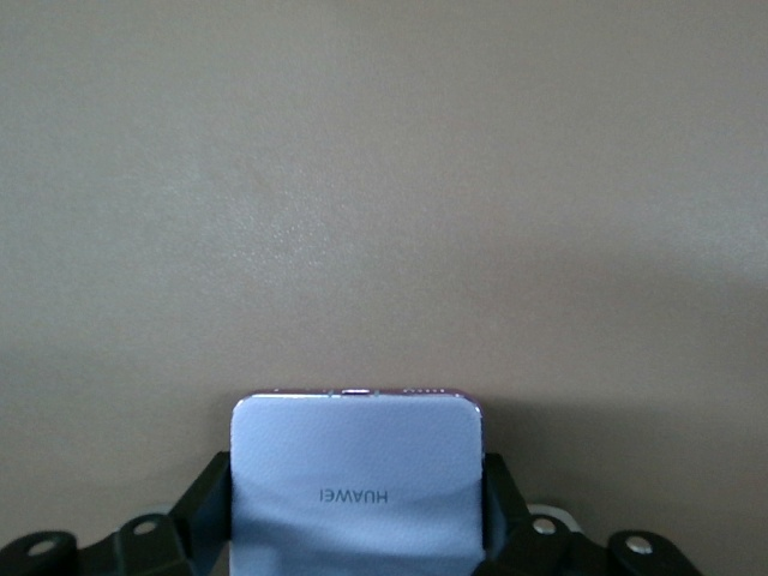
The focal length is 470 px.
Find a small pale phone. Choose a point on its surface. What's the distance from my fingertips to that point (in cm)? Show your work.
Where the fingertips would meet: at (358, 469), depth ≈ 16.4 cm
Small pale phone: at (358, 483), depth ≈ 12.9 cm
Forward = object depth − fingertip depth = 12.9 − 16.4 = -3.5 cm
Right of the fingertips ≈ 0.2 cm
Down from the fingertips ≈ -1.0 cm
Distance = √(forward² + right² + down²) = √((-3.5)² + 0.2² + (-1.0)²) = 3.6 cm
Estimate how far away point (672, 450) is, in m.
0.155
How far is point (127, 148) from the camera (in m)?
0.154
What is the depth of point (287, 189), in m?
0.155
